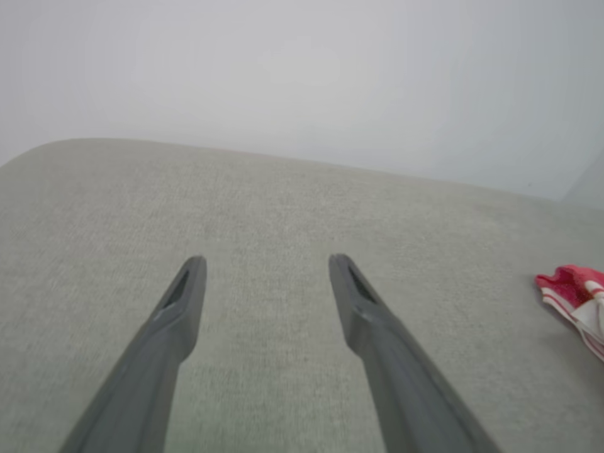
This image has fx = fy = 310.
the spot at pixel (x=550, y=89) depth estimate	23.1 in
the spot at pixel (x=11, y=180) observed depth	11.2 in
farther from camera (the spot at pixel (x=194, y=326) vs the spot at pixel (x=435, y=96))	The spot at pixel (x=435, y=96)
farther of the spot at pixel (x=504, y=100) and the spot at pixel (x=511, y=214)	The spot at pixel (x=504, y=100)
